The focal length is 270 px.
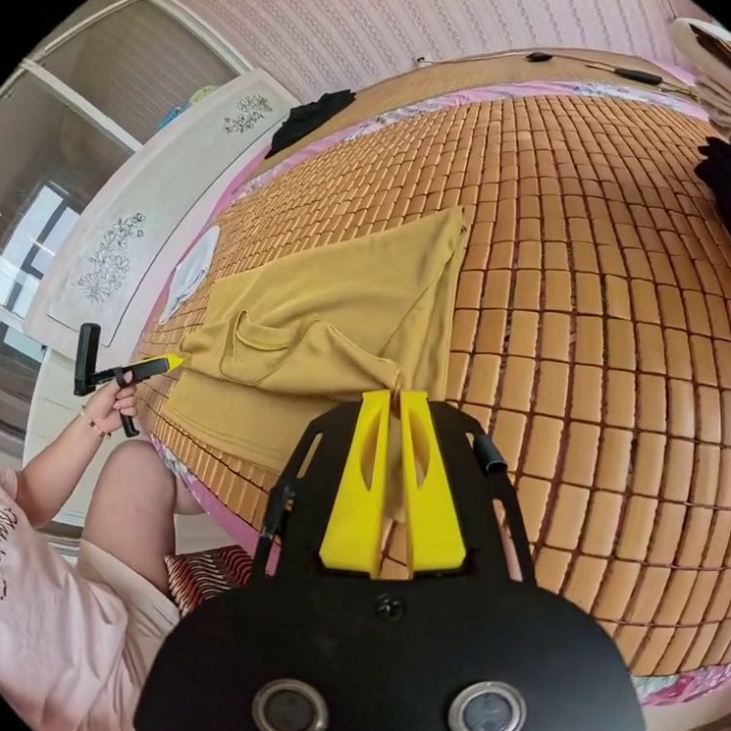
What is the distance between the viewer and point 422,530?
0.059 metres

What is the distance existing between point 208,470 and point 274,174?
3.138ft

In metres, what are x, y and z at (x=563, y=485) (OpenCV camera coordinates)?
(0.113, 0.067, 0.121)

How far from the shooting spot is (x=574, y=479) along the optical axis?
119mm

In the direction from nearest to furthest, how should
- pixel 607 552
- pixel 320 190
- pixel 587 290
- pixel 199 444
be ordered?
1. pixel 607 552
2. pixel 587 290
3. pixel 199 444
4. pixel 320 190

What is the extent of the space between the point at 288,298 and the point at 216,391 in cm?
15.9

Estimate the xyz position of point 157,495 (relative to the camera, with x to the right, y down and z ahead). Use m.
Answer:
(-0.411, 0.234, 0.412)

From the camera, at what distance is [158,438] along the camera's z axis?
0.424 m

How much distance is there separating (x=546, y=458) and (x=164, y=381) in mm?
652

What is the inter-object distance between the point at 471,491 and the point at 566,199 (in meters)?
0.293

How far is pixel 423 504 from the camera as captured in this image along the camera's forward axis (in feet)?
0.216

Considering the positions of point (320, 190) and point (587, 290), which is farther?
point (320, 190)

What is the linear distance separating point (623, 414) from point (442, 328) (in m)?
0.141

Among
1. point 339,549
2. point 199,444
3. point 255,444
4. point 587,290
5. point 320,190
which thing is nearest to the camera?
point 339,549

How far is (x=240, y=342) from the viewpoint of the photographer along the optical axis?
32.7 cm

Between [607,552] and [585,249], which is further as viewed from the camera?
[585,249]

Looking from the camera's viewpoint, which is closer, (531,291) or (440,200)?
(531,291)

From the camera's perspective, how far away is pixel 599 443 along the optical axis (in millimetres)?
119

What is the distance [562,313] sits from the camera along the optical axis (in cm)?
16.2

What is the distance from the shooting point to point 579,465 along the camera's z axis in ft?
0.397

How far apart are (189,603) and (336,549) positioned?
0.386m

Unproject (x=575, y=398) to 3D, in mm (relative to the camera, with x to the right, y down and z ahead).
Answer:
(129, 18, 137)

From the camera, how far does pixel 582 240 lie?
17.4cm
